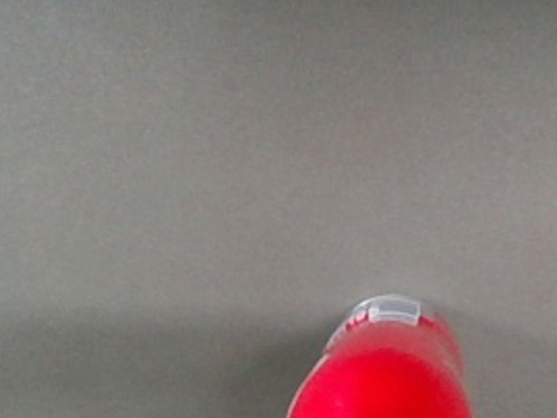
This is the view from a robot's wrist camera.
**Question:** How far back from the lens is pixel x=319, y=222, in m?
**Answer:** 0.312 metres

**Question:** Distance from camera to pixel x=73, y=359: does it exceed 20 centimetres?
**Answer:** yes

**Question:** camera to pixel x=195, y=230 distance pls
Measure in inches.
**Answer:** 12.6 inches

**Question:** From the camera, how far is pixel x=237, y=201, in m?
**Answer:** 0.317 metres

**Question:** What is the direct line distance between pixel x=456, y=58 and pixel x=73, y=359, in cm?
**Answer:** 19.2 centimetres

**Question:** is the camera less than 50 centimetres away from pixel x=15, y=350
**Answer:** yes

